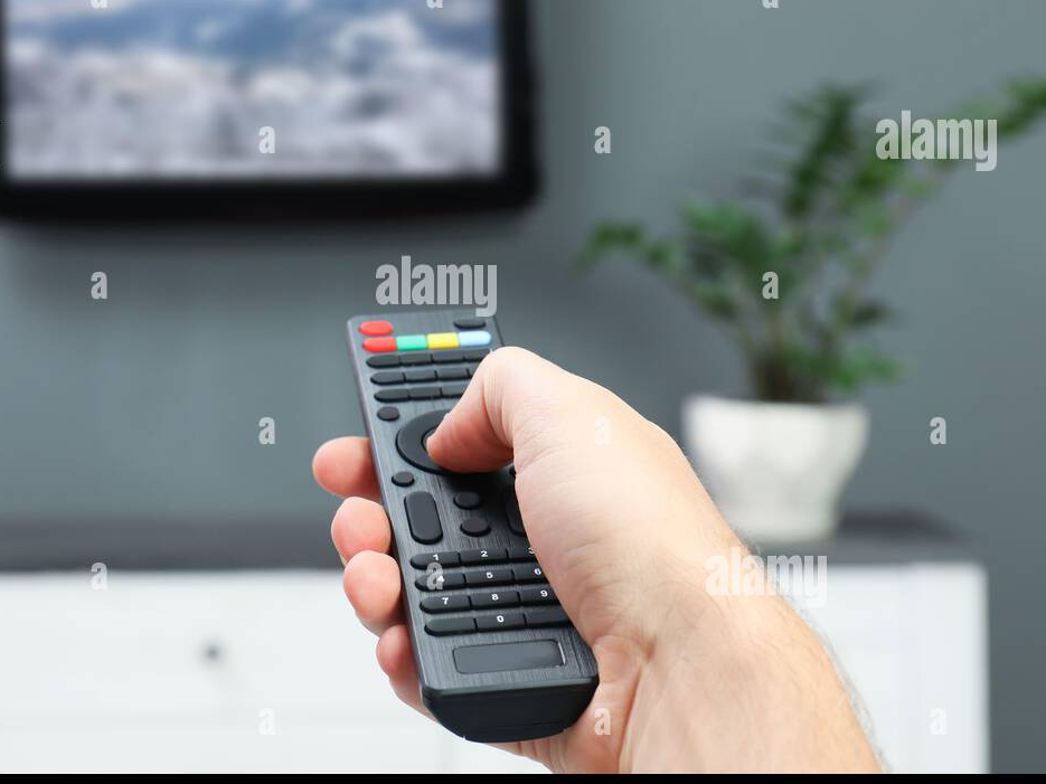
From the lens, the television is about seven feet away.
